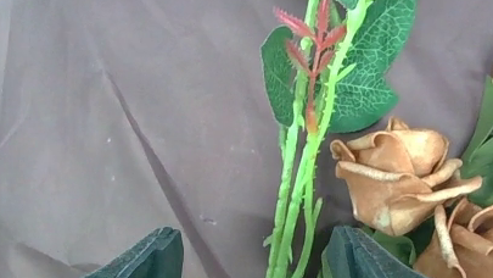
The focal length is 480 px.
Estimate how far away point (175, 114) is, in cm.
19.9
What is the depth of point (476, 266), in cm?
14.9
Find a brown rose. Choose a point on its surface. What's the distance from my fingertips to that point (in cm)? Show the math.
Where the fingertips would meet: at (256, 240), depth: about 14.9 cm
Brown rose: at (397, 171), depth: about 15.9 cm
Ahead = object depth - fingertip depth = 15.9 - 14.9 = 1.0 cm
Right of the fingertips: about 4.6 cm
Down from the fingertips: about -2.2 cm
Total distance = sqrt(ahead^2 + right^2 + down^2) = sqrt(1.0^2 + 4.6^2 + (-2.2)^2) = 5.2 cm
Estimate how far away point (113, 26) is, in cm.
20.0
